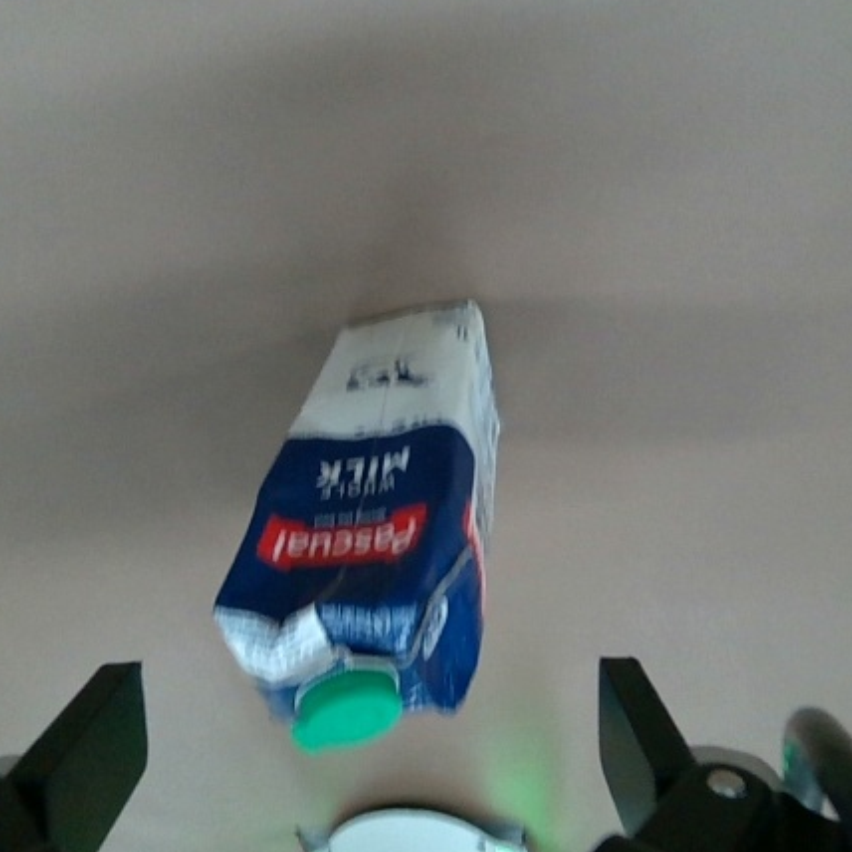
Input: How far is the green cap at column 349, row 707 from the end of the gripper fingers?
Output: Approximately 3.1 inches
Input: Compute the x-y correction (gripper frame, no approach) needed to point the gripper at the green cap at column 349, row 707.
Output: Left: 0.4 inches, down: 1.7 inches
